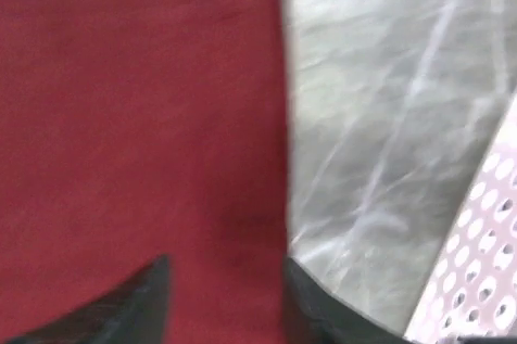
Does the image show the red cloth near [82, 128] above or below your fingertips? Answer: In the image, the red cloth near [82, 128] is above the fingertips.
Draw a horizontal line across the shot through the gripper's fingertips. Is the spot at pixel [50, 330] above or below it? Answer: The spot at pixel [50, 330] appears below the gripper's fingertips in the shot.
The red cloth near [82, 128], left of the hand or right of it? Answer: left
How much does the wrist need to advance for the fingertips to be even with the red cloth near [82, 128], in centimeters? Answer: It's 5 cm.
